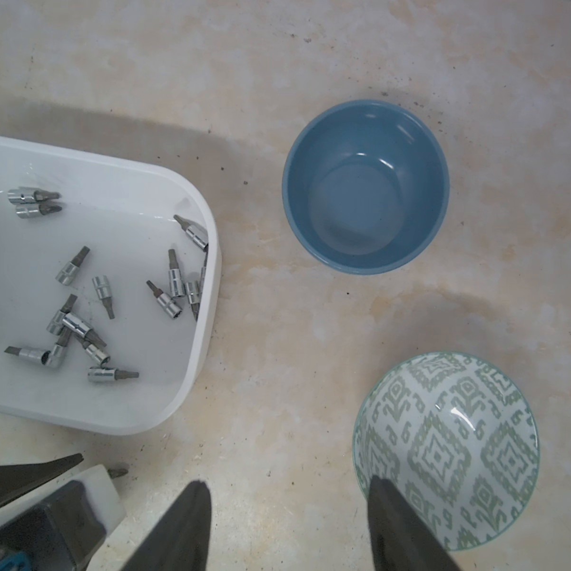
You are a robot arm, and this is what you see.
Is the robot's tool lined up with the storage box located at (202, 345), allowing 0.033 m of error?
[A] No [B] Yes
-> [A]
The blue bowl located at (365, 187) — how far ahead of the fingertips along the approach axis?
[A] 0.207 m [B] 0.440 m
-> [A]
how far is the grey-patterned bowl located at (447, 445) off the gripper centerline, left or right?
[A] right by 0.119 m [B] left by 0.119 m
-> [A]
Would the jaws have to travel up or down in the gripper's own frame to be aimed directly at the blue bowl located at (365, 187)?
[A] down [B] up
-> [B]
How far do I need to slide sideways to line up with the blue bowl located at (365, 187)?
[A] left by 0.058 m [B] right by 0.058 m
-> [B]
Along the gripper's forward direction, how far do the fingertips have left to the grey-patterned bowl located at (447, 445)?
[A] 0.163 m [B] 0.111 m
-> [B]
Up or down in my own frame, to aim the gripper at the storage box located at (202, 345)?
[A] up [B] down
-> [B]
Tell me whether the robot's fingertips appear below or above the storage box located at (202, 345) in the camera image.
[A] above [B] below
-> [B]
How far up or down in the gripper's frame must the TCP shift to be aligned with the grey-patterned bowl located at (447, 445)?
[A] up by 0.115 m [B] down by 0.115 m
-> [B]
